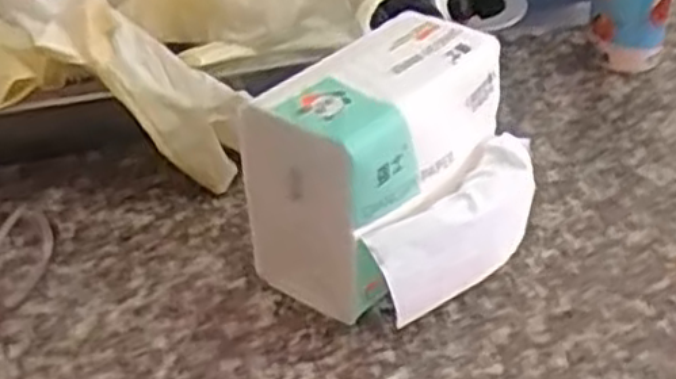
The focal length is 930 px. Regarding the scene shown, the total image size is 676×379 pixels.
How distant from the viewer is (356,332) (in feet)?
1.292

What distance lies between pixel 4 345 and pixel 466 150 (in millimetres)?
209

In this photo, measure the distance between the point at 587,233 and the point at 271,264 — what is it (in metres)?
0.153

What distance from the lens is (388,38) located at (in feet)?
1.343

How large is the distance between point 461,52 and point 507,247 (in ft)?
0.286

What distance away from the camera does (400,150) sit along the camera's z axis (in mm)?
368

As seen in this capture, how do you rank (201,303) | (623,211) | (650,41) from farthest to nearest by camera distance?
(650,41) > (623,211) > (201,303)

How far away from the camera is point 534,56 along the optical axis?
0.593 m

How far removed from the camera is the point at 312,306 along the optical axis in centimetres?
40.5

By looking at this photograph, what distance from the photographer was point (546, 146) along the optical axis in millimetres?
503

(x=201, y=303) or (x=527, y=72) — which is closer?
(x=201, y=303)

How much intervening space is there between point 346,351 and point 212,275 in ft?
0.256

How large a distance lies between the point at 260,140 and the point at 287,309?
0.080m

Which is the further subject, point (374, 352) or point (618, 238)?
point (618, 238)

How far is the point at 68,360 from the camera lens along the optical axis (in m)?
0.386

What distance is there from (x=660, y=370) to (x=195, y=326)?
0.193m

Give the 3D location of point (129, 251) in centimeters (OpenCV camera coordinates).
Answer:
(-9.7, 2.9, 44.2)

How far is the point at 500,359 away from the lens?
1.242ft

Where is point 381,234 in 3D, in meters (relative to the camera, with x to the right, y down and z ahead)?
(0.017, 0.018, 0.373)

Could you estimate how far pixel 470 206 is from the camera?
0.390 metres

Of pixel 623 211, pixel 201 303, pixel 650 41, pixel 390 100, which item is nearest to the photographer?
pixel 390 100

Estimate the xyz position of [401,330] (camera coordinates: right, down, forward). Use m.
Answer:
(0.027, 0.059, 0.390)
